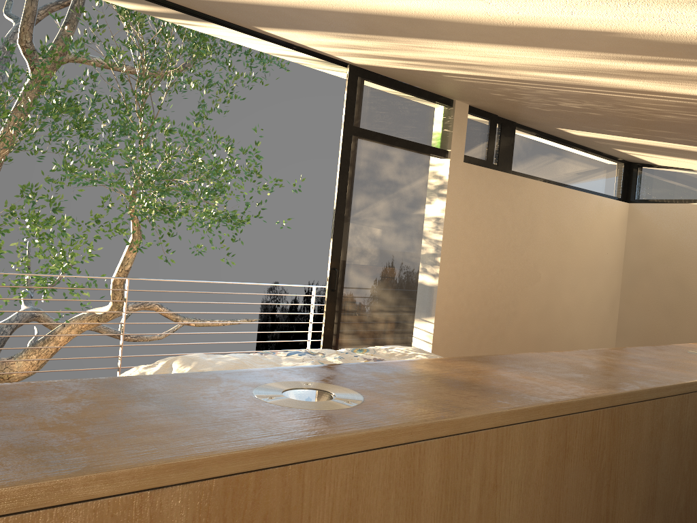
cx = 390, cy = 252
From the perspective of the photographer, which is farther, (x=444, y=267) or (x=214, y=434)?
(x=444, y=267)

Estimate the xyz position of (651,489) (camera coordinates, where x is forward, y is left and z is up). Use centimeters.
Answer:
(106, -46, -42)

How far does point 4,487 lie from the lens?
1.40 feet

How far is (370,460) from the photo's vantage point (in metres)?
0.64

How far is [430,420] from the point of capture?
702 millimetres

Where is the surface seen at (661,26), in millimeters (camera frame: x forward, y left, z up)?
(2230, -1007, 836)

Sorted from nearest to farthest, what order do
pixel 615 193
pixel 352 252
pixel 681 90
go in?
pixel 681 90 < pixel 352 252 < pixel 615 193

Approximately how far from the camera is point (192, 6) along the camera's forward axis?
351 centimetres

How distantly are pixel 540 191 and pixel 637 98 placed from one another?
7.68 ft

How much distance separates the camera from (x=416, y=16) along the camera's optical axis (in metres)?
2.76

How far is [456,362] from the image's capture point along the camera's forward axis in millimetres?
1103

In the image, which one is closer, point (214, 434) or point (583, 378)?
point (214, 434)

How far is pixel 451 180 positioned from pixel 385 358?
2210 millimetres

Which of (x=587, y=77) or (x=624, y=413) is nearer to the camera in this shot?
(x=624, y=413)

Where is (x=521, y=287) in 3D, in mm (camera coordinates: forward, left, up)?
(5769, -1257, -331)

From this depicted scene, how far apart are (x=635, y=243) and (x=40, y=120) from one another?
708cm

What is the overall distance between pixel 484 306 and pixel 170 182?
451cm

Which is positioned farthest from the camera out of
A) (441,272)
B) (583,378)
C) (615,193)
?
(615,193)

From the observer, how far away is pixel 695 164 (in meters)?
6.06

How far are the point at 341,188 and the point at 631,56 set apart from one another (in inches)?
88.7

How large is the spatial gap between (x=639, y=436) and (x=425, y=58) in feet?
9.92

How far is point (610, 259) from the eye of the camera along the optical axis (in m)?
6.78

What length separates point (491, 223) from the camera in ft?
17.8
